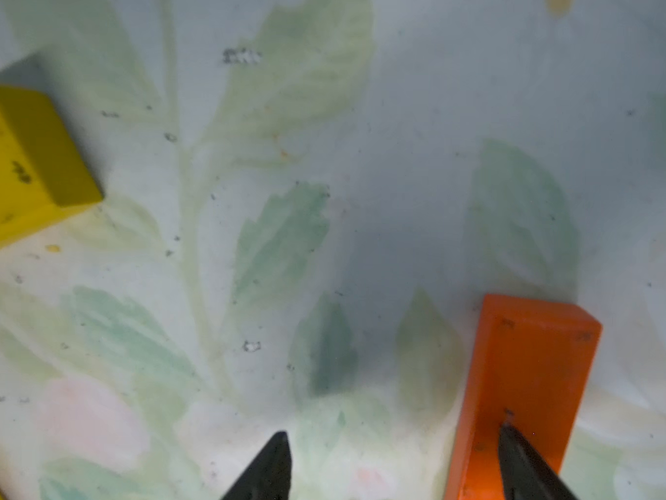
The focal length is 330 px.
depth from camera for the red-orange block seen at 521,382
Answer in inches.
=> 3 in
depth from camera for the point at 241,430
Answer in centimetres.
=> 12 cm
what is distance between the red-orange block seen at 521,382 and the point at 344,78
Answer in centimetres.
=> 9 cm
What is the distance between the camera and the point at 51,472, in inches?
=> 5 in
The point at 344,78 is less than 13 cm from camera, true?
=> yes
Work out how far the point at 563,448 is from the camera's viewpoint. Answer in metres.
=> 0.08 m
